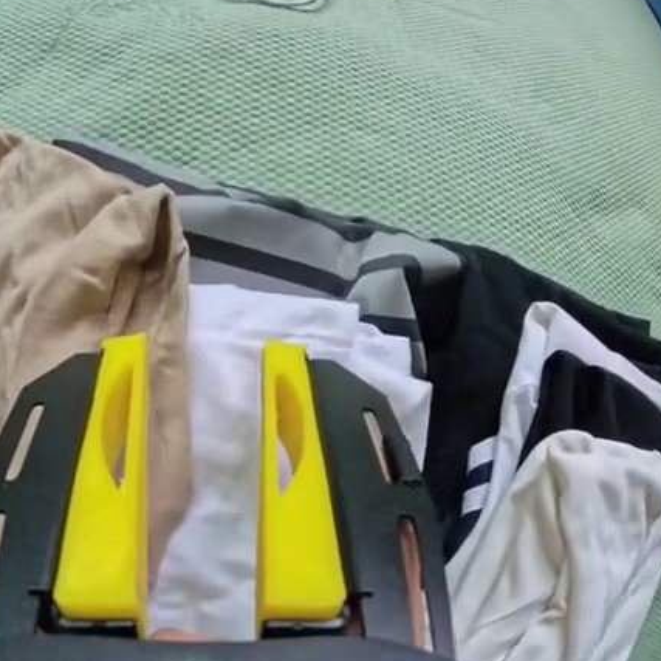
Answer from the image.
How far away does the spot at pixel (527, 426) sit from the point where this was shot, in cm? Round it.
Approximately 22 centimeters.
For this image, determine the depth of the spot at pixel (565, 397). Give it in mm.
Approximately 212 millimeters.
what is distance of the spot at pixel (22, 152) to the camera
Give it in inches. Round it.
Approximately 8 inches.
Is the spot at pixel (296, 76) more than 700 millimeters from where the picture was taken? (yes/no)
No.
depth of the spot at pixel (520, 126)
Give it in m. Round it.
Approximately 0.36 meters.
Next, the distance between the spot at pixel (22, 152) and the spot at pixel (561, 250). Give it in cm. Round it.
Approximately 40 centimeters.
